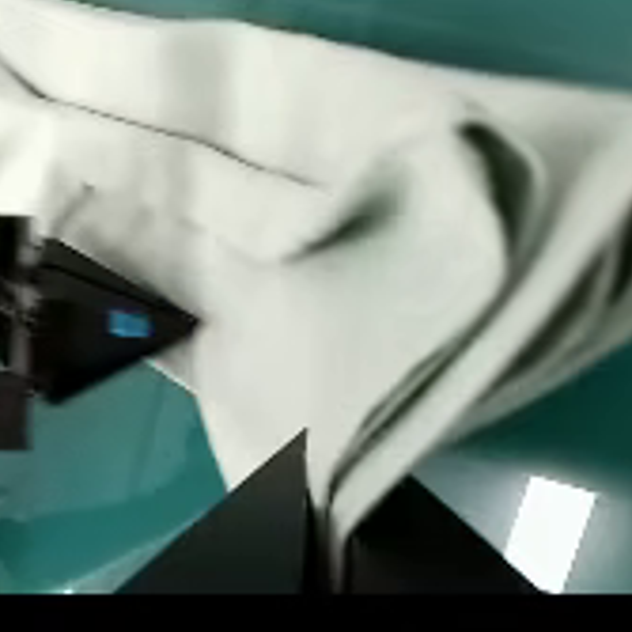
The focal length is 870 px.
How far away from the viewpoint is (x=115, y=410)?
0.453 metres

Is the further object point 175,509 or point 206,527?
point 175,509

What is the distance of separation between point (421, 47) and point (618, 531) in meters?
0.193

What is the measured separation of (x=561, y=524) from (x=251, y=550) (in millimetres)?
218

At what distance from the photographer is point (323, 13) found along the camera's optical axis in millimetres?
370

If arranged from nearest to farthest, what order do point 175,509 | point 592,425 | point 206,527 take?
point 206,527 → point 592,425 → point 175,509

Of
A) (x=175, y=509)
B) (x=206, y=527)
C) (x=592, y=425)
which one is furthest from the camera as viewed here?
(x=175, y=509)

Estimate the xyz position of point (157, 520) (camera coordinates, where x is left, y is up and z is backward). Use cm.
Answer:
(8.1, -10.4, -43.7)

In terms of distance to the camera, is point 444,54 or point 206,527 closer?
point 206,527

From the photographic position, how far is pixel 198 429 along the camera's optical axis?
414 mm

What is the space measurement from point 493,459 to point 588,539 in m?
0.042

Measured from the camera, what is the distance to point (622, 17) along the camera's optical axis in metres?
0.291

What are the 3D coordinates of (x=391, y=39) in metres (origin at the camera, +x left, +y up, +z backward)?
(-0.030, 0.111, -0.350)

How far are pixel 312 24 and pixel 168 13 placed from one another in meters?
0.092

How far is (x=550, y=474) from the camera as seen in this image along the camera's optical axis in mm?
309

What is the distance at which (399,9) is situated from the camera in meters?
0.347

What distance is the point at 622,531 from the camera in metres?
0.293

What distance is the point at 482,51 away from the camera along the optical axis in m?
0.324

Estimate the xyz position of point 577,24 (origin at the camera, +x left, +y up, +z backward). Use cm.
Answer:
(-8.9, 10.0, -30.1)

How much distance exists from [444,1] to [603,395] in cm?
15.9

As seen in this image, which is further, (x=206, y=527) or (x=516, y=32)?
(x=516, y=32)

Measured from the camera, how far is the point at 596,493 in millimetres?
298

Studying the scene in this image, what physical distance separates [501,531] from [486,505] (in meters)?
0.011
